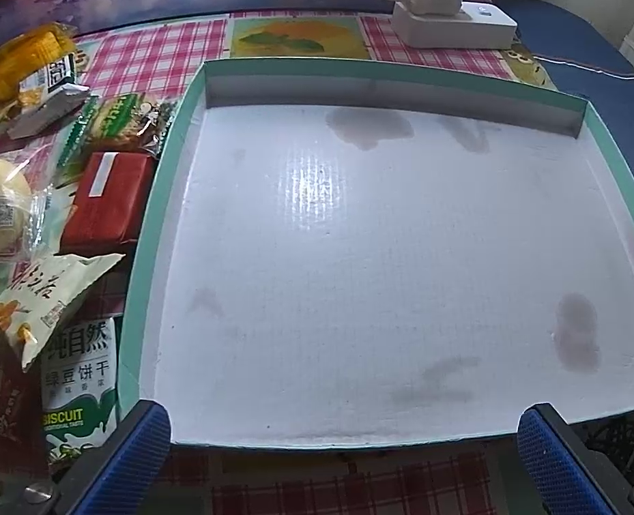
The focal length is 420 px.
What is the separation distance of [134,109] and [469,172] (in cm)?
21.8

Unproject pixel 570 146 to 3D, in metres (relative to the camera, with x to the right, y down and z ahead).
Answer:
(0.194, -0.089, 0.275)

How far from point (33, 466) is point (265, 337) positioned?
0.136 metres

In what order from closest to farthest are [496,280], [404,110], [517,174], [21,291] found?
[21,291]
[496,280]
[517,174]
[404,110]

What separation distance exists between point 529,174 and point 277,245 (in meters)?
0.174

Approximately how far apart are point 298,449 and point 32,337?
0.389ft

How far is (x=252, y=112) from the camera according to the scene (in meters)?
0.266

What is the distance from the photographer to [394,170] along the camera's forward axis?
0.245 m

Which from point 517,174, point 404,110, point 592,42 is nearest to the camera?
point 517,174

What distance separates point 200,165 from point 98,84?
0.150 m

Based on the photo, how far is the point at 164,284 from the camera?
7.74 inches

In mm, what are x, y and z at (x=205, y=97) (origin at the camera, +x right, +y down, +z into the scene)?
(-75, -107, 260)

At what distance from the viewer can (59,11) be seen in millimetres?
313

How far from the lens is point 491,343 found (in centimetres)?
19.0

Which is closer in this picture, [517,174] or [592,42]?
[517,174]

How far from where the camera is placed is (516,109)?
11.04 inches

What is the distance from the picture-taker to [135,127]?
23.2 centimetres

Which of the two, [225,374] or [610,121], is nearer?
[225,374]

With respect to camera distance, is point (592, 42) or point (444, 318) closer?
point (444, 318)

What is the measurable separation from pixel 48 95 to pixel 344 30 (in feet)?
0.829

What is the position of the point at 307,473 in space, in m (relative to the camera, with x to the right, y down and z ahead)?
(-0.005, 0.090, 0.159)

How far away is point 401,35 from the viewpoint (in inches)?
13.09

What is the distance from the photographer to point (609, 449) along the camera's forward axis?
16.2cm
